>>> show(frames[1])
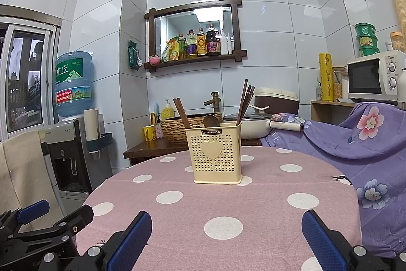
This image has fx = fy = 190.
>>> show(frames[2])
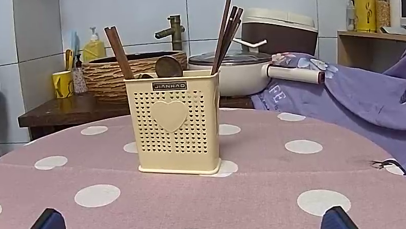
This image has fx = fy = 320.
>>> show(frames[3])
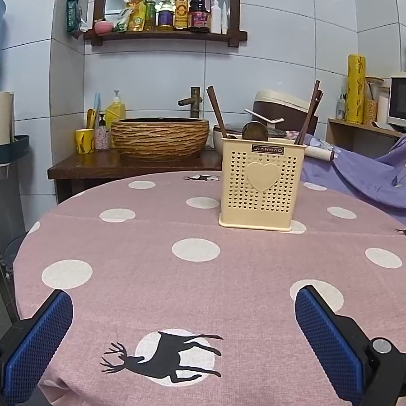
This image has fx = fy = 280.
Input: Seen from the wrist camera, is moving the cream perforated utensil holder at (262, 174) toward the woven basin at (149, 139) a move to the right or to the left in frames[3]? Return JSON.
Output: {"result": "left"}
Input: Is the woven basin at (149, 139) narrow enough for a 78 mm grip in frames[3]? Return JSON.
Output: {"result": false}
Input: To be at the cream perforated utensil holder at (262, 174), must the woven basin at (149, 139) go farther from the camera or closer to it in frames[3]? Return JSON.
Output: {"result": "closer"}
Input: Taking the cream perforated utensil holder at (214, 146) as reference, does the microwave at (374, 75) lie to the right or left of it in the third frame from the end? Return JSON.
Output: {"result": "right"}
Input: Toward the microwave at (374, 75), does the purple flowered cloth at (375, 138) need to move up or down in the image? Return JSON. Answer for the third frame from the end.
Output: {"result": "up"}
